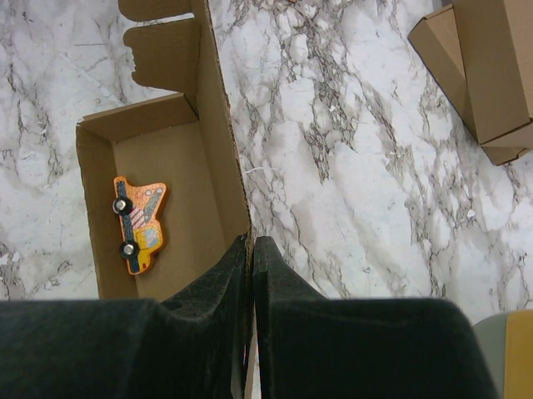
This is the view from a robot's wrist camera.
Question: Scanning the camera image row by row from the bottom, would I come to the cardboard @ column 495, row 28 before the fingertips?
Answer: No.

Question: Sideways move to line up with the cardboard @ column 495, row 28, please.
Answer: Something like 25.1 cm to the right.

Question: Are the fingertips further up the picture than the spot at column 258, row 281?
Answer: Yes.

